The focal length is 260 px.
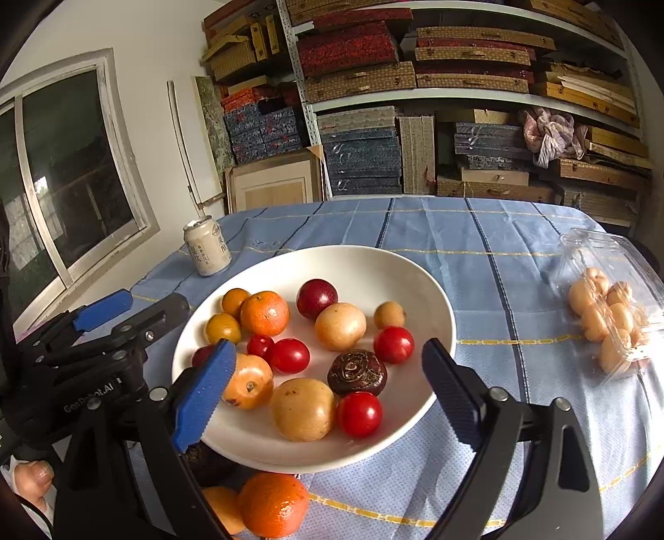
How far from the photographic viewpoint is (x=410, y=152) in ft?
3.584

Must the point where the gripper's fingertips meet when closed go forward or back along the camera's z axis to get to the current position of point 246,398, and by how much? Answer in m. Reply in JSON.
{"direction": "forward", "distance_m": 0.036}

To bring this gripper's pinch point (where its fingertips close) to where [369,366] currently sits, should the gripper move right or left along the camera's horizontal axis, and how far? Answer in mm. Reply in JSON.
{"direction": "right", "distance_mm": 28}

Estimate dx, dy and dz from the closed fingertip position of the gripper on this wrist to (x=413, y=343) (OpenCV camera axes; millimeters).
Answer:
(65, 17, 54)

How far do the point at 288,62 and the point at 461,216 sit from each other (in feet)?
4.875

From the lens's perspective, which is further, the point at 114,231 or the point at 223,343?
the point at 114,231

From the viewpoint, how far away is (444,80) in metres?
0.784

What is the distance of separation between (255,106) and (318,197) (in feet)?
2.398

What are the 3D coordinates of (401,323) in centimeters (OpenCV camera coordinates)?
(6.3, 4.3, 20.8)

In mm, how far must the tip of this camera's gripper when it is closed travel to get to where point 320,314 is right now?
93

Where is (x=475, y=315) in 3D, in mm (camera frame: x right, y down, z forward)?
(149, 43, 225)

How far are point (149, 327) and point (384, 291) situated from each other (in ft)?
0.728

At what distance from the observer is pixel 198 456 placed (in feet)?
0.438

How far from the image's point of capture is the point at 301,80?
100.7 centimetres

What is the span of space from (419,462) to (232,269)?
378mm

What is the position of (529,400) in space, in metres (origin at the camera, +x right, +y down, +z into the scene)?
(0.158, 0.100, 0.134)

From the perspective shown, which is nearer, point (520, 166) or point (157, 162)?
point (520, 166)

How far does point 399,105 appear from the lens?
103.2 centimetres

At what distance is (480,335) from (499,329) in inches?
0.90

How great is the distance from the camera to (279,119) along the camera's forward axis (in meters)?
1.252

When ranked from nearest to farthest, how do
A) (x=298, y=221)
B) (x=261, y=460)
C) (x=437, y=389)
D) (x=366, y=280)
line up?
1. (x=437, y=389)
2. (x=261, y=460)
3. (x=366, y=280)
4. (x=298, y=221)

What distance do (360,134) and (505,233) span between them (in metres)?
1.010

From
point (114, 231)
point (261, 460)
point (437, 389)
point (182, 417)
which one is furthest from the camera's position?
point (114, 231)

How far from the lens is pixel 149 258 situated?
1.073 meters

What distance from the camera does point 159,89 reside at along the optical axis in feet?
2.995

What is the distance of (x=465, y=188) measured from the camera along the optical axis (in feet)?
3.356
